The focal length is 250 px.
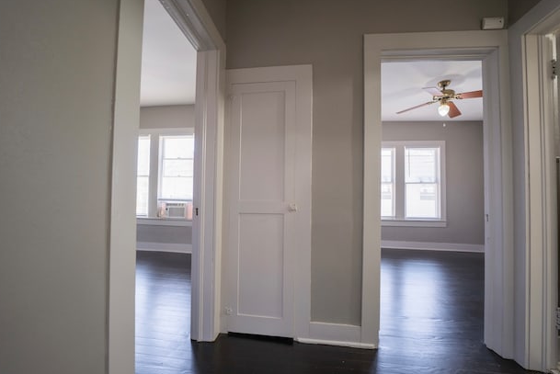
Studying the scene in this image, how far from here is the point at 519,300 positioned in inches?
67.1

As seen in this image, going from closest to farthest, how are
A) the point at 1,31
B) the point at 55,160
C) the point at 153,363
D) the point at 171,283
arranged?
1. the point at 1,31
2. the point at 55,160
3. the point at 153,363
4. the point at 171,283

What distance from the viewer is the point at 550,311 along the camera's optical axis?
1.62 m

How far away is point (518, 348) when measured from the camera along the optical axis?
1.69 meters

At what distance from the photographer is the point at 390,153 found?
565 cm

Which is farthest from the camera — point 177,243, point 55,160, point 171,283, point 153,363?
point 177,243

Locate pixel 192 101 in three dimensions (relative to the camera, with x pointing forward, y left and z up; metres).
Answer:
(4.85, 1.66, 1.62)

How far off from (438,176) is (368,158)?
449cm

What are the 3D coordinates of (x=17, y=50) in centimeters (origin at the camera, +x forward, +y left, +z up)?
(67, 68, 36)

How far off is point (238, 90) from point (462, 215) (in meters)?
5.44

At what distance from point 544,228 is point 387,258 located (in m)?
3.15

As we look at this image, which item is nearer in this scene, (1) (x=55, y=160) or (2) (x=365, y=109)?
(1) (x=55, y=160)

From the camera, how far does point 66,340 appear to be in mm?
805

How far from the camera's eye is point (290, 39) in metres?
2.05

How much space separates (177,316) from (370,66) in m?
2.67

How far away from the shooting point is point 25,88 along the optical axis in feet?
2.24

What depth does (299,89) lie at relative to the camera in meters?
2.00

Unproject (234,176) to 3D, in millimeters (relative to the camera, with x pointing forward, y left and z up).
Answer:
(2084, 377, 81)

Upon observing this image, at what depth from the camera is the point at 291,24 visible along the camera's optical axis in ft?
6.73

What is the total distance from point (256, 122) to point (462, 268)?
4.03m

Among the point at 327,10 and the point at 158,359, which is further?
the point at 327,10

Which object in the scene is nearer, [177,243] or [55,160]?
[55,160]

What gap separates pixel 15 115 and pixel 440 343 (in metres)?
2.67
